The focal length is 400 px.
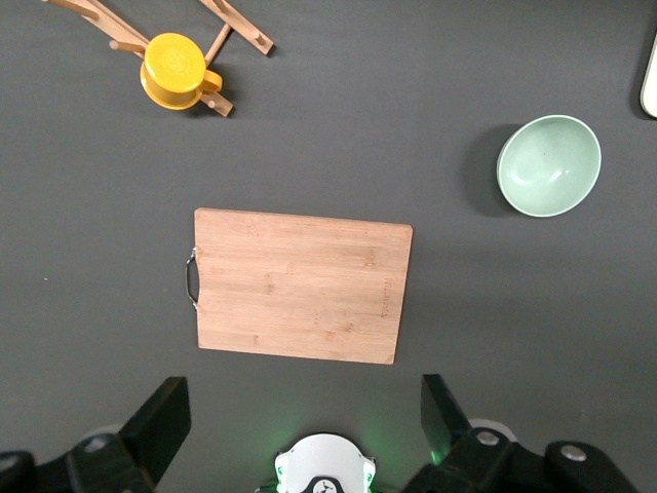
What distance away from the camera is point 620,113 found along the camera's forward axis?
1.833ft

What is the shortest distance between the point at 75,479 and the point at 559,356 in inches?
29.30

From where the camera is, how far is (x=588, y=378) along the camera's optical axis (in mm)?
683

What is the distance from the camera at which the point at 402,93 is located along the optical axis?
0.56 metres

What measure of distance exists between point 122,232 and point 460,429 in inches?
25.07

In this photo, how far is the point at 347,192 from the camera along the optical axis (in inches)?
23.65

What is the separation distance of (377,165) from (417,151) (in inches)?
2.42

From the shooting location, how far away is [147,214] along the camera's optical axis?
618 millimetres

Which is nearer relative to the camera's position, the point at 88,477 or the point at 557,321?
the point at 88,477

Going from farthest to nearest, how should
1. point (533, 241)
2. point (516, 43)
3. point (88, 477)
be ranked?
point (533, 241), point (516, 43), point (88, 477)

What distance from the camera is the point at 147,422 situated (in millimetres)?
117

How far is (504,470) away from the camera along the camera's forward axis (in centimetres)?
9.5

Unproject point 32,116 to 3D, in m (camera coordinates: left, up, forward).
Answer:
(0.439, 0.197, 0.578)

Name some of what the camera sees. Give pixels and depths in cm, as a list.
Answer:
- board (301, 286): 63.3 cm

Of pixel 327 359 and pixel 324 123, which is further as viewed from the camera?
pixel 327 359

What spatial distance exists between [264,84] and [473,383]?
59.4cm

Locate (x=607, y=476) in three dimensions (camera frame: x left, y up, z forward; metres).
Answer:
(-0.062, -0.051, 0.089)

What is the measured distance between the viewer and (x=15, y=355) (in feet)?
2.29
